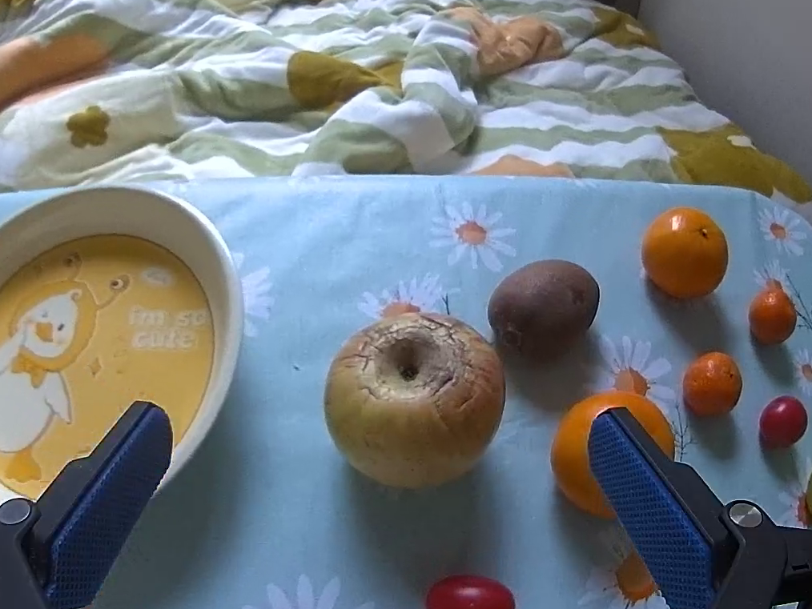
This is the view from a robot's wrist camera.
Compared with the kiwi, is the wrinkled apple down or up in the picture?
Down
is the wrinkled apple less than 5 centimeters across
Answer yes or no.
No
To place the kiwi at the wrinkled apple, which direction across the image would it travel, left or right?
Left
